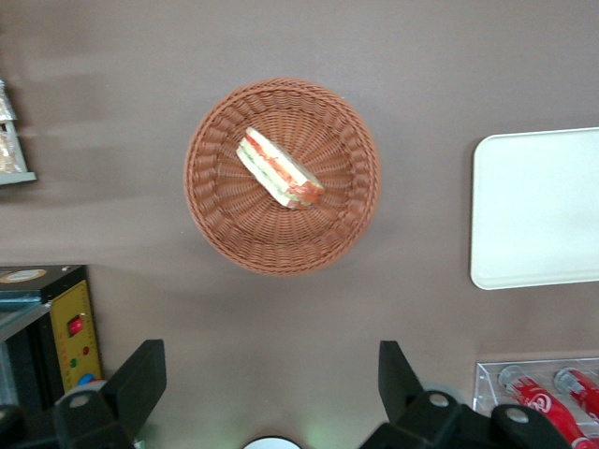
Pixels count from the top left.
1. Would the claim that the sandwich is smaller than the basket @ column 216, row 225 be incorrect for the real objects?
No
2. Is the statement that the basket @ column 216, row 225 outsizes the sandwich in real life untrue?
No
